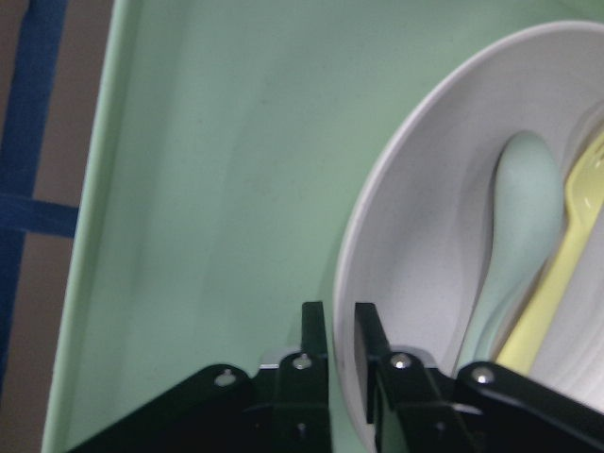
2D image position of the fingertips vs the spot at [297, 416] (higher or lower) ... higher
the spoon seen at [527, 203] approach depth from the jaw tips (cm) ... 2.9
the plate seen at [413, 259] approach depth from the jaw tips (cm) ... 2.1
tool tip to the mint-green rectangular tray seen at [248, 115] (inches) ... 3.2
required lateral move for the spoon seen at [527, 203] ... right
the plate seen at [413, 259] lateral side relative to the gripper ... right
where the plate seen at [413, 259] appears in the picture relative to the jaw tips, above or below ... above
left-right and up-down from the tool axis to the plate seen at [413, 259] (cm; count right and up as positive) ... [2.9, 2.1]
